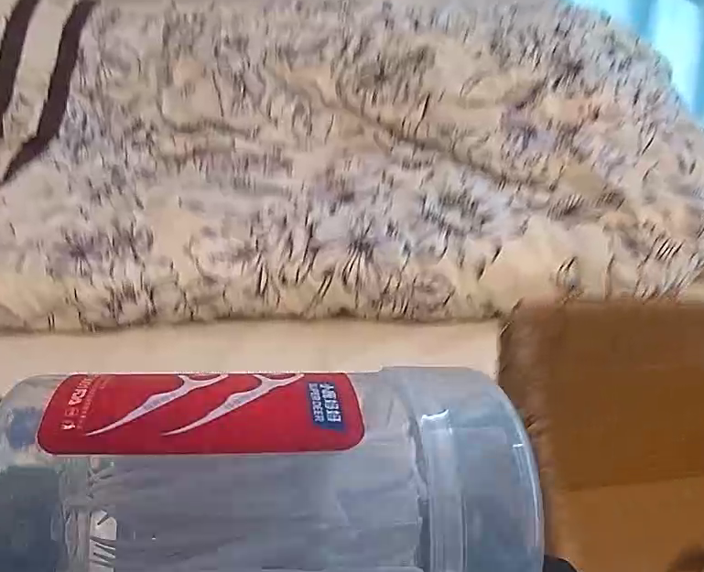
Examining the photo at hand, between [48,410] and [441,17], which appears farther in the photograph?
[441,17]

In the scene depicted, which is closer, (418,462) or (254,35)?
(418,462)

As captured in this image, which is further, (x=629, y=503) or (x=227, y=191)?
(x=227, y=191)

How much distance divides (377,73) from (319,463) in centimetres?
69.5

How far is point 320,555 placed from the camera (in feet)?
0.242

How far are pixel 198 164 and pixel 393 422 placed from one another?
24.50 inches

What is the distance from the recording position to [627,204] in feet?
1.644

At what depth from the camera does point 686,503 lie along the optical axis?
324 millimetres

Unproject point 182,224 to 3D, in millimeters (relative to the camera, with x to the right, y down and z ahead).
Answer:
(-158, -60, 517)

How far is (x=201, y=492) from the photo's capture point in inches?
2.93

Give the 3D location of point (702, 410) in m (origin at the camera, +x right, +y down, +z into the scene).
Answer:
(0.230, 0.072, 0.309)

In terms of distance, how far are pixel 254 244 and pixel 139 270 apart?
0.109 metres

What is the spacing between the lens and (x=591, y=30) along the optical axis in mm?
707

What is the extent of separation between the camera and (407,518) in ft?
0.251

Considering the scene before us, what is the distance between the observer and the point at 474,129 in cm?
61.3

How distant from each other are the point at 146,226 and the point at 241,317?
13.1 centimetres

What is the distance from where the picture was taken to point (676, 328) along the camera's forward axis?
277mm

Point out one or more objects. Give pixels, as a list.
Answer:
- clear plastic jar (254,533)
